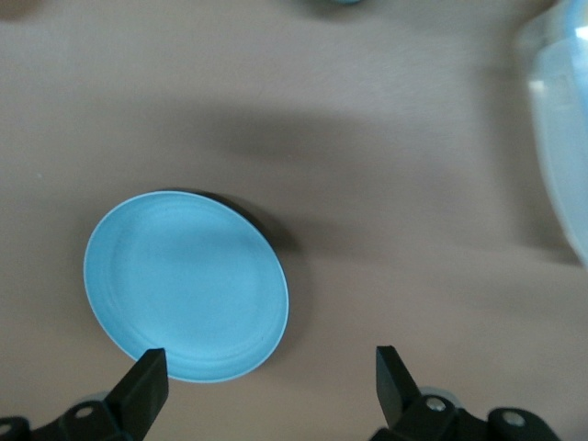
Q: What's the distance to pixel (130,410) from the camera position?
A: Approximately 116 millimetres
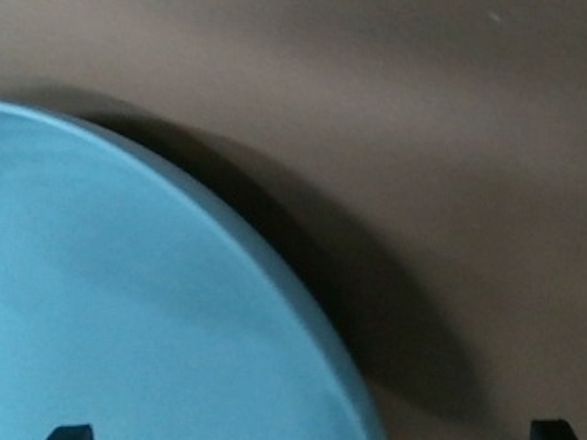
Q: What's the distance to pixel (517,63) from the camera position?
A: Approximately 140 millimetres
